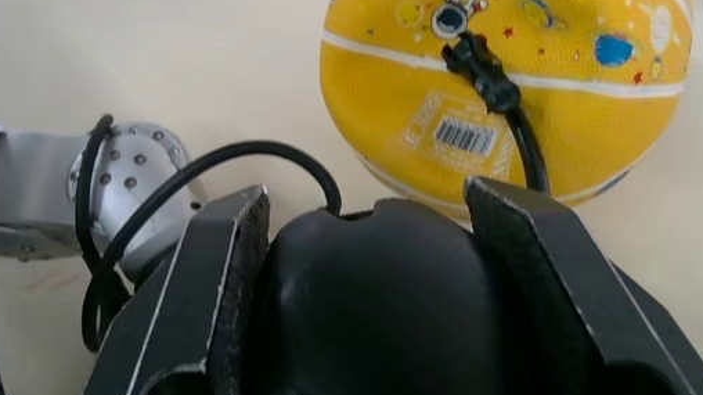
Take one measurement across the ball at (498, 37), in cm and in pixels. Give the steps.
Actual size ≈ 14.7 cm
Edges: (329, 7), (685, 71)
Size in the image = √((685 − 329)² + (71 − 7)²) = 362 px
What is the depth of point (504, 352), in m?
0.067
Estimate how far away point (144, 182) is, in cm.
25.5
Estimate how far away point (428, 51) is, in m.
0.224
